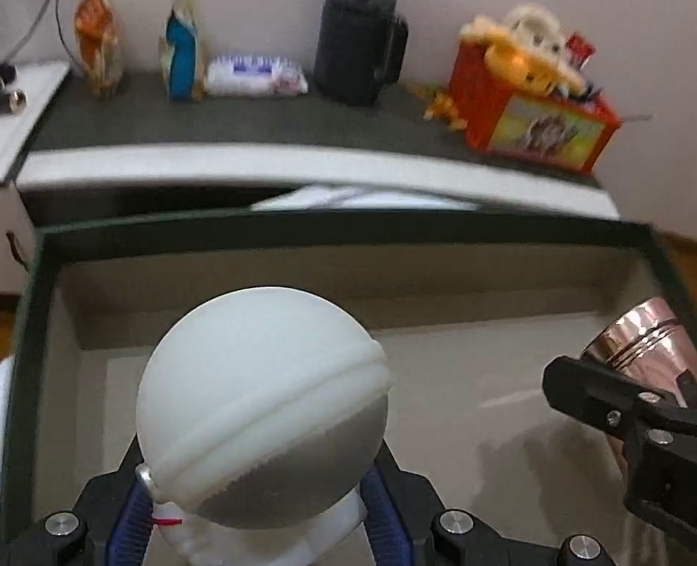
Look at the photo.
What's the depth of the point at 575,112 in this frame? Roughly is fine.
approximately 776 mm

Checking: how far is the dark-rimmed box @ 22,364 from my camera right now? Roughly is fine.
approximately 105 mm

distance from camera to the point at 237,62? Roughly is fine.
approximately 833 mm

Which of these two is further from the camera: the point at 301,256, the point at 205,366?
the point at 301,256

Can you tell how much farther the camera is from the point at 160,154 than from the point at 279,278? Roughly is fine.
approximately 508 mm

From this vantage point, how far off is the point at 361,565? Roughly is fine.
approximately 137 mm

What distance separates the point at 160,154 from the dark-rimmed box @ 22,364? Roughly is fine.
approximately 654 mm

